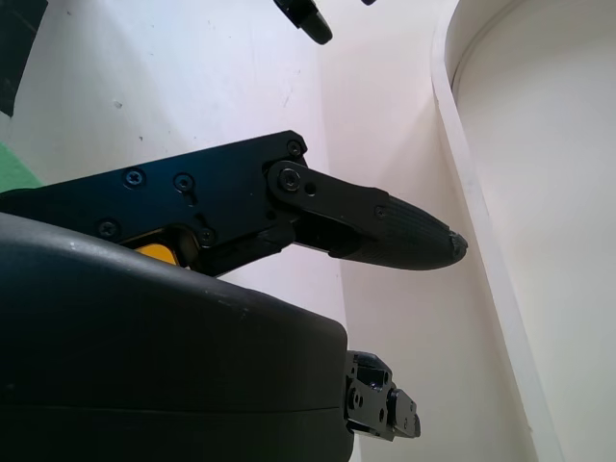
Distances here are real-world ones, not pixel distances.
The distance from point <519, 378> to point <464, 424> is 0.208 metres.
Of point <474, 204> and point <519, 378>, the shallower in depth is point <519, 378>.
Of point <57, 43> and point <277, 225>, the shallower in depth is point <277, 225>.
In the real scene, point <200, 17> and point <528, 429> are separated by 0.507 metres, point to point.
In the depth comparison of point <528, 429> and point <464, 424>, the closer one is point <528, 429>.
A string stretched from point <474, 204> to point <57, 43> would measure 0.403 metres.
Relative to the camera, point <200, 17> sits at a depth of 0.404 metres.
